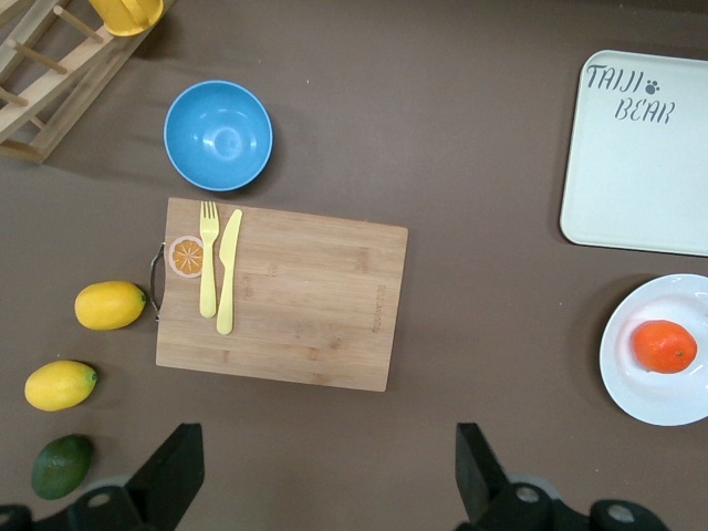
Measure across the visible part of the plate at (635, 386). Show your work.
Actual size ~ 21.8 cm
Opposite edges: (653, 280), (653, 424)
Size in pixels = 424 - 280 = 144 px
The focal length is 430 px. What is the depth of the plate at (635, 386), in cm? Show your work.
Depth = focal length * actual size / size in pixels = 430 * 21.8 / 144 = 65.1 cm
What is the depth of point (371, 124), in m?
0.586
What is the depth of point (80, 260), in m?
0.597
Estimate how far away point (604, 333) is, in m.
0.611
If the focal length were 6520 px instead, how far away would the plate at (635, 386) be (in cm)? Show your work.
Depth = focal length * actual size / size in pixels = 6520 * 21.8 / 144 = 987.1 cm
